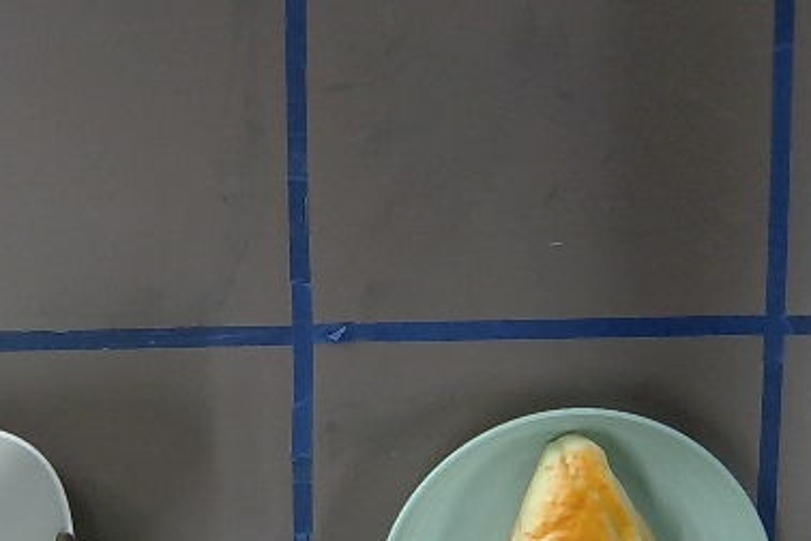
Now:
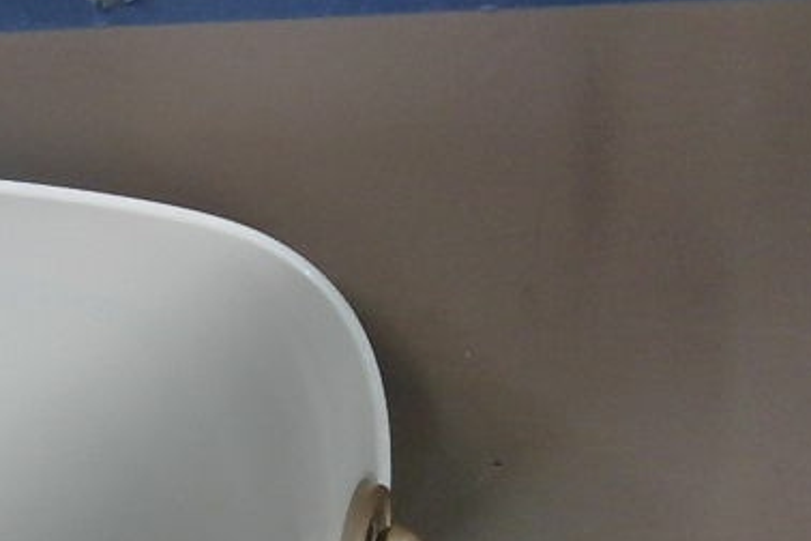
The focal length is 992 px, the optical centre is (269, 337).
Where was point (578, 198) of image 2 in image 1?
[148, 425]
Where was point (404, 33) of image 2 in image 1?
[70, 357]
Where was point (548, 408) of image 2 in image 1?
[143, 521]
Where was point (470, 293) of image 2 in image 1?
[105, 469]
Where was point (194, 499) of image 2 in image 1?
[0, 539]
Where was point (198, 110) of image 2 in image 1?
out of view
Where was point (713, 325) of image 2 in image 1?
[207, 476]
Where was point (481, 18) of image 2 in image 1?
[103, 352]
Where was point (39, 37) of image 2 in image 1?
out of view
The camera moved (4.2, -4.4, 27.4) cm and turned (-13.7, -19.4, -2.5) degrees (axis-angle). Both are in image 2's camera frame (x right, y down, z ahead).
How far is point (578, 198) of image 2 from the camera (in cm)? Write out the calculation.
In image 1: (148, 425)
Lens distortion: small
With the camera's turn undone = (148, 425) rotated by (13.7, 19.4, 2.5) degrees = (491, 186)
Shift in x = 491 - 578 = -87 px
Pixels from centre = 491 - 269 = 222 px
Depth = (focal length · move right - pixels from centre · move ahead) / shift = (992 · 4.2 - 222 · 27.4) / (-87) = (4166.4 - 6082.8) / (-87) = -1916.4 / (-87) = 22.0 cm
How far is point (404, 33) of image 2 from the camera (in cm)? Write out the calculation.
In image 1: (70, 357)
Lens distortion: small
With the camera's turn undone = (70, 357) rotated by (13.7, 19.4, 2.5) degrees = (415, 114)
Shift in y = 114 - 33 = 81 px
Pixels from centre = 114 - 337 = -223 px
Depth = (focal length · move down - pixels from centre · move ahead) / shift = (992 · (-4.4) - (-223) · 27.4) / 81 = (-4364.8 - (-6110.2)) / 81 = 1745.4 / 81 = 21.5 cm
